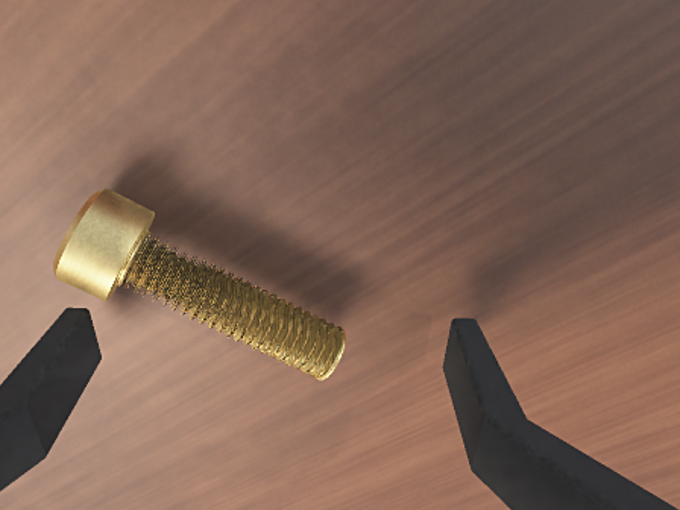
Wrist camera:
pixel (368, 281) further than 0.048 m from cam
yep
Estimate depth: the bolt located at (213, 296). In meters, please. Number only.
0.092
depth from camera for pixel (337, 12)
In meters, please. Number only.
0.081
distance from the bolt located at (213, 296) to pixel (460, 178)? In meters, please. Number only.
0.051
